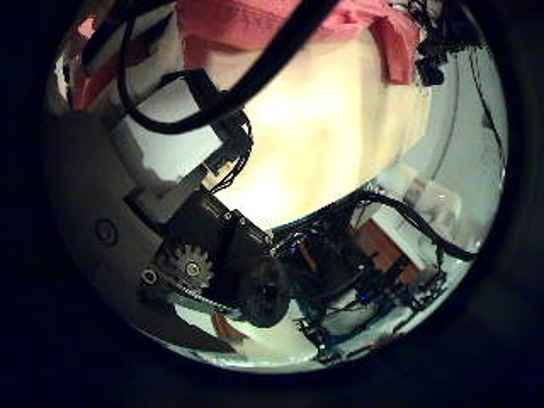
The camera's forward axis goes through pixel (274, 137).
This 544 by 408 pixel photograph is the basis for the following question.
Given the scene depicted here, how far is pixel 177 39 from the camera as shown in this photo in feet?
0.222

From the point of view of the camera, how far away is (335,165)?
0.577 feet

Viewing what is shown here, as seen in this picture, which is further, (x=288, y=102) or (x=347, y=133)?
(x=347, y=133)

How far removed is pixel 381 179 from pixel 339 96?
0.345m

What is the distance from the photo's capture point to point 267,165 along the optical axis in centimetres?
13.7

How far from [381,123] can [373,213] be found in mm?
1483

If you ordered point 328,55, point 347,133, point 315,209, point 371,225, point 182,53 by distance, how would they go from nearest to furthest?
point 182,53 < point 328,55 < point 347,133 < point 315,209 < point 371,225

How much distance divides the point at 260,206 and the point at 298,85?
0.502 feet

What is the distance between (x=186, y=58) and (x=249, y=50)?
0.051 metres

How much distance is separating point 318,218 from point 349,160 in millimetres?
219

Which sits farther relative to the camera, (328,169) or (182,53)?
(328,169)

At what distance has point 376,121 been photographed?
0.174 meters

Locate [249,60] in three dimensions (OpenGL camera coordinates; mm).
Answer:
(-20, 63, -93)

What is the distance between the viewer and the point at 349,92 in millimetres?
136

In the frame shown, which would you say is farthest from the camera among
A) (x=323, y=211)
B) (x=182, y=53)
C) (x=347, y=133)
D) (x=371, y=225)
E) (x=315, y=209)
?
(x=371, y=225)

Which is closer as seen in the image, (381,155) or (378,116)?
(378,116)

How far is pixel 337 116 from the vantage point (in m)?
0.142

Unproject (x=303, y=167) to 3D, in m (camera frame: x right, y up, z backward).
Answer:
(0.036, -0.037, -0.155)

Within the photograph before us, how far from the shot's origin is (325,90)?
12.5 cm

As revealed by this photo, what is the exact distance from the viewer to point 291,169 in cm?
15.0

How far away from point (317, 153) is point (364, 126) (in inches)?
3.57

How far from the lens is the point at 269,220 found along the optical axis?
0.178 metres

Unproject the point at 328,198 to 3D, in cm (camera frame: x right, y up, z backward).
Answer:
(9.8, -10.7, -20.5)
